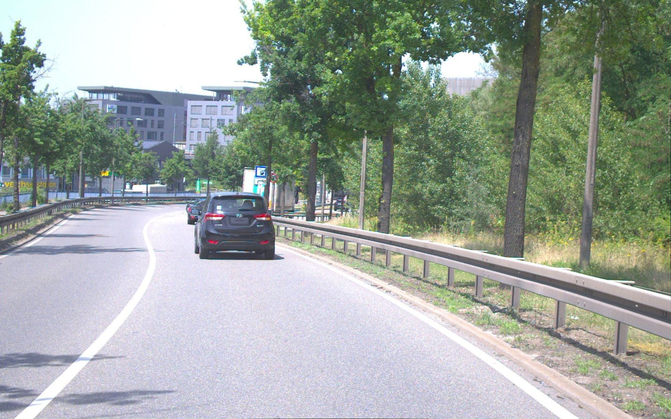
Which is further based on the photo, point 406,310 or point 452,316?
point 406,310

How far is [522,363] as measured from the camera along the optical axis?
10618mm

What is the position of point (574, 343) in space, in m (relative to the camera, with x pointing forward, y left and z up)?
(11.74, -2.36, -1.35)

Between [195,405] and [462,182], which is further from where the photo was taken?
[462,182]

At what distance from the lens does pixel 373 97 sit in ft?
96.2

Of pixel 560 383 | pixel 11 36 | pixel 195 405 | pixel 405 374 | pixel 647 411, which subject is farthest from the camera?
pixel 11 36

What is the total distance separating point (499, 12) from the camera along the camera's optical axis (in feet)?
57.2

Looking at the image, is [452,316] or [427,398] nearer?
[427,398]

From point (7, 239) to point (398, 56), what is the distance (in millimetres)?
11892

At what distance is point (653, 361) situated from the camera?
1050 cm

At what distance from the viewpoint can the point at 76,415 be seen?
8218 mm

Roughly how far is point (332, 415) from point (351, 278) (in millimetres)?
13480

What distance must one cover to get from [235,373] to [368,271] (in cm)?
1300

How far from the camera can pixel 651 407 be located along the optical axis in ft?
27.6

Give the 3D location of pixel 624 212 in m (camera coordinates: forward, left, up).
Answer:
(33.70, -8.20, -0.20)

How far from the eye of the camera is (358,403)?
8735mm

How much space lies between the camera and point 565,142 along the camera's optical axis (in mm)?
39575

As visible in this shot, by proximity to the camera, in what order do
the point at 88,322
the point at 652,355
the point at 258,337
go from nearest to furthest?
the point at 652,355, the point at 258,337, the point at 88,322

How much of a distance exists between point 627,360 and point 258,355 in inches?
133

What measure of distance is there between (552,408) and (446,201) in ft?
123

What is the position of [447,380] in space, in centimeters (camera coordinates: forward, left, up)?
(980, -94, -143)

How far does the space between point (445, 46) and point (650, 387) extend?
67.2ft

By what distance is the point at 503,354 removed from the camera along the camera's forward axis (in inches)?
448
